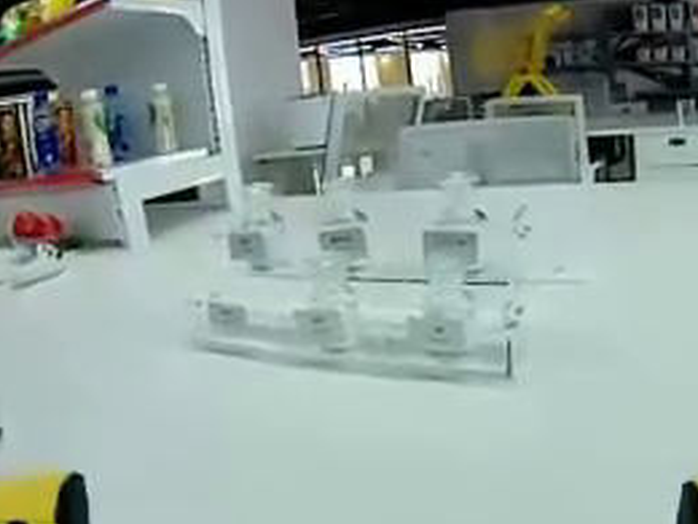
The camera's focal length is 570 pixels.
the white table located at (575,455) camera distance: 13.2 inches
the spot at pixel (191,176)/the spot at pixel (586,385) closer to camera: The spot at pixel (586,385)
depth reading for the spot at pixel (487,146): 52.1 inches
